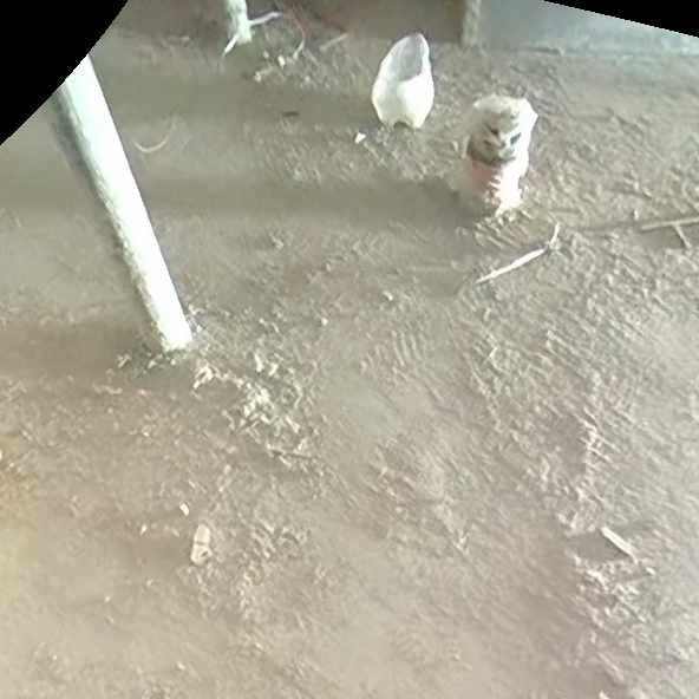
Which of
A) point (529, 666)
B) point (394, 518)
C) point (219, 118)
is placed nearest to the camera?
point (529, 666)

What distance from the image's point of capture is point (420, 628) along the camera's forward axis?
58.0 cm

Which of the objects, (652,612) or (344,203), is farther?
(344,203)

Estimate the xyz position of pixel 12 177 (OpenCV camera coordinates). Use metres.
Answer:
(-0.413, -0.211, 0.859)

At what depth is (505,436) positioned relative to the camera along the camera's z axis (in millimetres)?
687

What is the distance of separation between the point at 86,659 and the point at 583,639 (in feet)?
1.322

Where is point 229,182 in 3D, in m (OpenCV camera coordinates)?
(-0.154, -0.214, 0.899)

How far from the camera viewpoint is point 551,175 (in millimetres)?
883

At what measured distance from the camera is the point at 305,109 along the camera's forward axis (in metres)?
0.979

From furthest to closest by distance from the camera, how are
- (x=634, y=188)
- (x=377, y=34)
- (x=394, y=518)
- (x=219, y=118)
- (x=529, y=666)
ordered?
(x=377, y=34)
(x=219, y=118)
(x=634, y=188)
(x=394, y=518)
(x=529, y=666)

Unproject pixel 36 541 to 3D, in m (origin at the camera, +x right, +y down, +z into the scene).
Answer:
(-0.281, 0.172, 0.628)

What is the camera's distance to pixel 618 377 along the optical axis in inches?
28.15

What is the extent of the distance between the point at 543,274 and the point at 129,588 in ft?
1.775

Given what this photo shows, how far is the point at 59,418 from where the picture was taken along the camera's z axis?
69.9 cm

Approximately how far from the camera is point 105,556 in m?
0.618

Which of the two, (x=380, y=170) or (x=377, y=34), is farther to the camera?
(x=377, y=34)

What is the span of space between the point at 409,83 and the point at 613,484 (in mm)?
598

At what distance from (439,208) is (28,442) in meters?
0.526

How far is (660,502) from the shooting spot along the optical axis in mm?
641

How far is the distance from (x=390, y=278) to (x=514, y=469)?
0.268 m

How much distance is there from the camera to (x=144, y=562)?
0.613m

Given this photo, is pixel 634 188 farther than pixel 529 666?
Yes

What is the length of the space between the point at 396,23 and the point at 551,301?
630mm
